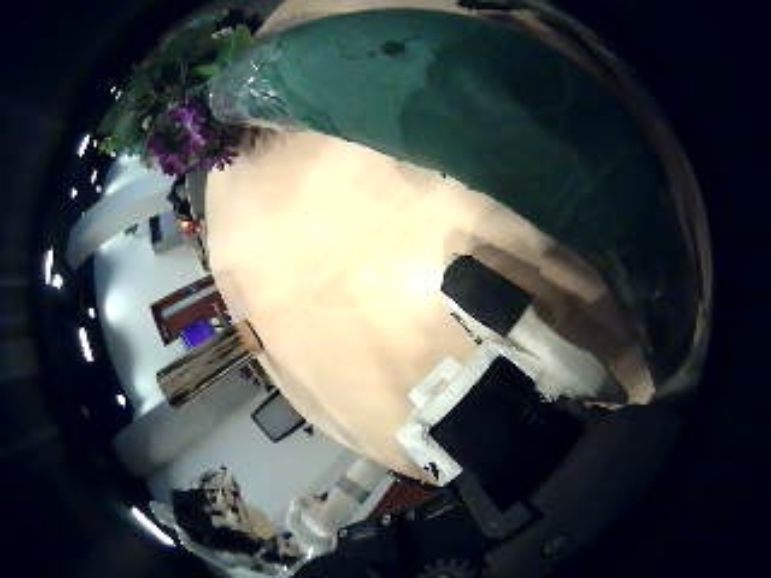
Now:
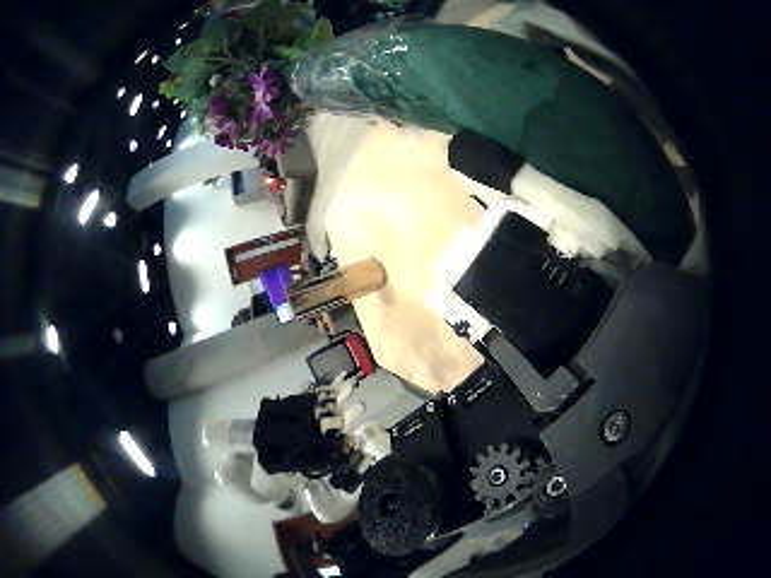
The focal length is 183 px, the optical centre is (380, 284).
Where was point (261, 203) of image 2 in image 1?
[179, 249]
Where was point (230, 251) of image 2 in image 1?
[156, 307]
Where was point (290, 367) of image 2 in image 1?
[235, 428]
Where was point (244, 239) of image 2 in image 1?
[168, 291]
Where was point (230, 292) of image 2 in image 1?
[163, 354]
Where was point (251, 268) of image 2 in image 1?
[180, 323]
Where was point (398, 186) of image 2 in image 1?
[228, 236]
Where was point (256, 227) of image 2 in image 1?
[178, 277]
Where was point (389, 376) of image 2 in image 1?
hidden
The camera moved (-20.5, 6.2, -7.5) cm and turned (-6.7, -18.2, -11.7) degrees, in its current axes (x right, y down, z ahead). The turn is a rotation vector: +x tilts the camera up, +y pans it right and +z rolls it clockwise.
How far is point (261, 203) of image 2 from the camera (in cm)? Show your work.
Same point in image 1: (179, 249)
Lens distortion: too large to triangulate
Estimated depth ~ 354.8 cm
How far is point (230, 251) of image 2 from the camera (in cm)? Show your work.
Same point in image 1: (156, 307)
Lens distortion: too large to triangulate
Estimated depth ~ 312.5 cm
